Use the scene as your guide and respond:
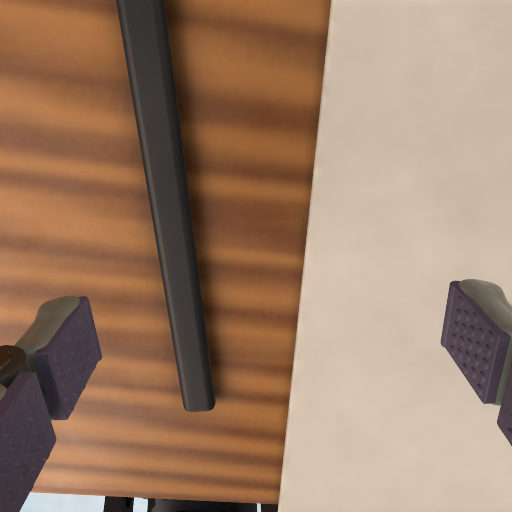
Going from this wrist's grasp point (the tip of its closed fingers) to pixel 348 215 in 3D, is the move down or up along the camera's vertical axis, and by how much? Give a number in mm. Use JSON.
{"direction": "up", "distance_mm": 35}

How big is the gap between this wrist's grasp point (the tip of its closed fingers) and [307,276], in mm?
59

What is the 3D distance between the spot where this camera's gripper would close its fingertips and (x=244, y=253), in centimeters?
5.8

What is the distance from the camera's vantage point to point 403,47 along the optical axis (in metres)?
0.156

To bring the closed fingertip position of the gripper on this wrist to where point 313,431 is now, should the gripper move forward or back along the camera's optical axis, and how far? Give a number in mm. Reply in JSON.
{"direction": "forward", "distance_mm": 93}

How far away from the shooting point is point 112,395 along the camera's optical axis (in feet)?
0.736

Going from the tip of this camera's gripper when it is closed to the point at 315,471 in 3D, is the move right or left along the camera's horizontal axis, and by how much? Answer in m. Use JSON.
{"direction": "right", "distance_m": 0.028}

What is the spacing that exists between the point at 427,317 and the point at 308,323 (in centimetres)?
5.3

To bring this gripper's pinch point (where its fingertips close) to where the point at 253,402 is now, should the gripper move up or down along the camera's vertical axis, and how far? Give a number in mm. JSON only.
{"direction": "down", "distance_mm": 55}

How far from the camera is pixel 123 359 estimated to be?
8.47 inches

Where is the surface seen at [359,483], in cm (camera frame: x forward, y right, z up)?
(24.8, 5.7, -12.5)

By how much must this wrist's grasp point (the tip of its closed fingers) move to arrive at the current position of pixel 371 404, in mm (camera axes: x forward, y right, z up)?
(86, 53, -55)

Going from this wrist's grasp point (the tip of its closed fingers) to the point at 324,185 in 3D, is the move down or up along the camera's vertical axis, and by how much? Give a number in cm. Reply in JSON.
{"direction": "up", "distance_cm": 4.7}

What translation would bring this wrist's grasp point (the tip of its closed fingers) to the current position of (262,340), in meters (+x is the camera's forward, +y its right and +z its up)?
(0.072, -0.001, -0.020)

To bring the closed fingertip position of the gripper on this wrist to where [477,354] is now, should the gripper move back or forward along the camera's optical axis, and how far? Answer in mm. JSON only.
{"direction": "back", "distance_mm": 20}

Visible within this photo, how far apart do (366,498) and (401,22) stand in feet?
0.782

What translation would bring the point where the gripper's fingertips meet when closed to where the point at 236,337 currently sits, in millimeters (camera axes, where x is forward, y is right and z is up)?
(71, -13, -19)

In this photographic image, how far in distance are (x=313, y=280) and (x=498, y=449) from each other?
0.145 meters

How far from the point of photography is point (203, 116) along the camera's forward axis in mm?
168

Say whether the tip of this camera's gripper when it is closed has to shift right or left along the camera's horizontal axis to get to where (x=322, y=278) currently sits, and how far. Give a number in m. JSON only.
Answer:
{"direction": "right", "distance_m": 0.025}
